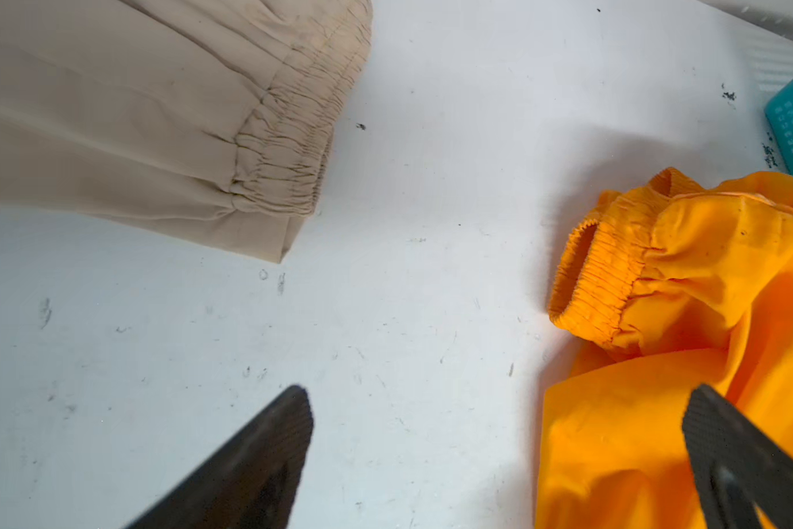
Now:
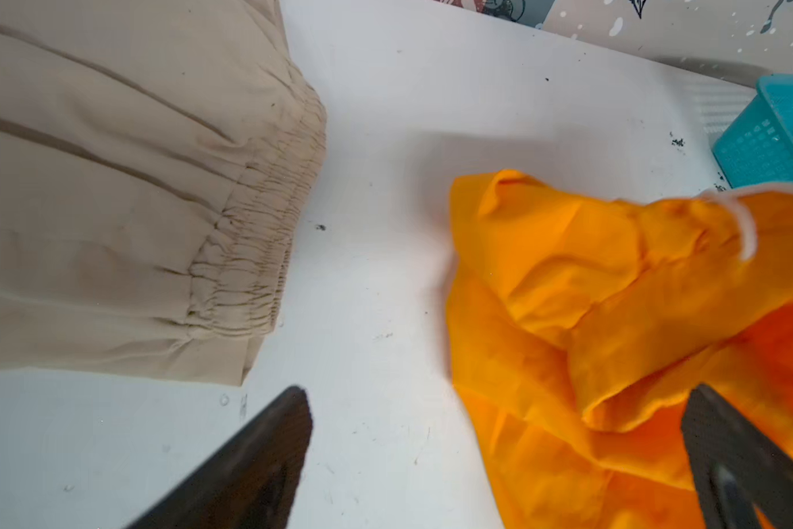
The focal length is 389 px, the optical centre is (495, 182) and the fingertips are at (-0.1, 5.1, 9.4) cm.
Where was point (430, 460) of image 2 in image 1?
[454, 361]
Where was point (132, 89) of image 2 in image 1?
out of view
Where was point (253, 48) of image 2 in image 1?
out of view
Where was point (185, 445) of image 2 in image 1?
[226, 309]
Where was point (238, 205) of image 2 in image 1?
[283, 86]
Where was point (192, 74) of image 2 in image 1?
out of view
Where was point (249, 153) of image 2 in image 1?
[295, 35]
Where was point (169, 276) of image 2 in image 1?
[216, 141]
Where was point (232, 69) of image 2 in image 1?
out of view
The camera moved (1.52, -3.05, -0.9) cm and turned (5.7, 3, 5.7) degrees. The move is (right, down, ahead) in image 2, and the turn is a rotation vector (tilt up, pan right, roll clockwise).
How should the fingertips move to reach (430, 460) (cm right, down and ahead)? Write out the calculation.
Same point in image 1: (454, 361)
Lens distortion: small, but non-square pixels can throw off triangulation
Depth by eye ≈ 25.3 cm
Right of the camera ≈ -4.2 cm
Down from the camera ≈ 17.0 cm
From the fingertips = (right, down, depth) − fingertips = (-4.2, 17.0, 25.3) − (-0.1, 5.1, 9.4) = (-4.1, 11.9, 15.9) cm
Would the fingertips close on that exact spot? no
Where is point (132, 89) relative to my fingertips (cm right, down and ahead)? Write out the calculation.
Same point in image 1: out of view, so can't triangulate
Depth by eye ≈ 20.8 cm
Right of the camera ≈ -19.5 cm
Down from the camera ≈ -4.6 cm
From the fingertips = (right, down, depth) − fingertips = (-19.5, -4.6, 20.8) − (-0.1, 5.1, 9.4) = (-19.4, -9.7, 11.4) cm
Would the fingertips close on that exact spot? no
